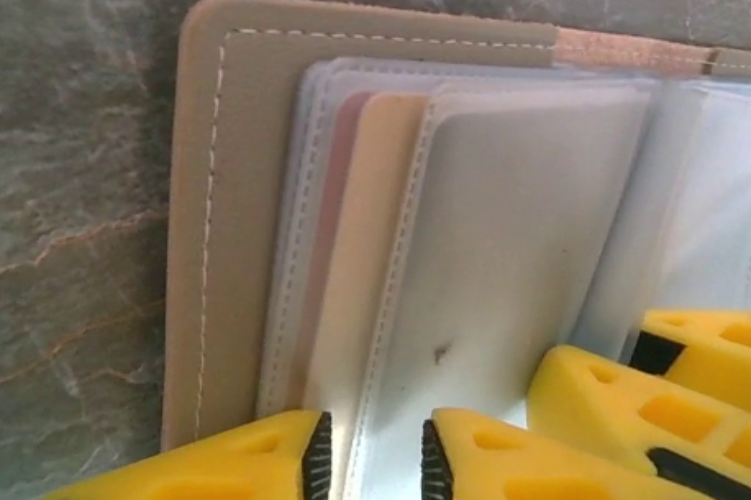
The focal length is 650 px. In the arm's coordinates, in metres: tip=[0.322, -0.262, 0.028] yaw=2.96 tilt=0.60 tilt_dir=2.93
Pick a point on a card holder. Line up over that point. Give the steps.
Card holder: at (218, 213)
Going straight down, the gripper lands at: (357, 417)
Gap right in the picture: about -0.015 m
Gap up in the picture: about 0.038 m
Picture right, in the arm's axes = (cos(yaw), sin(yaw)) = (cos(2.96), sin(2.96)) = (-0.984, 0.181)
Picture up, in the arm's axes = (-sin(yaw), cos(yaw)) = (-0.181, -0.984)
Move = gap right * picture right + gap up * picture up = -0.015 * (-0.984, 0.181) + 0.038 * (-0.181, -0.984) = (0.008, -0.040) m
Goal = tip + move = (0.322, -0.262) + (0.008, -0.040) = (0.330, -0.302) m
Length of the move = sqrt(0.008^2 + (-0.040)^2) = 0.041 m
Lined up to begin with (within 0.02 m)? 0.041 >= 0.02, so no
